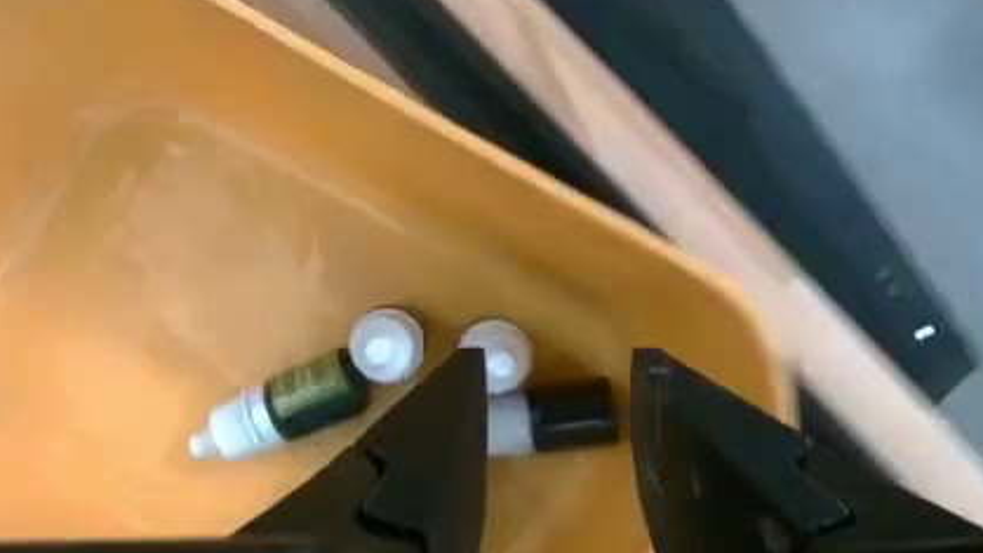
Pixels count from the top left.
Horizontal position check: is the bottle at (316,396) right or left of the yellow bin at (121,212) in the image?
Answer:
right
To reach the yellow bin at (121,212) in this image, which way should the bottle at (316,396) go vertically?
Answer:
up
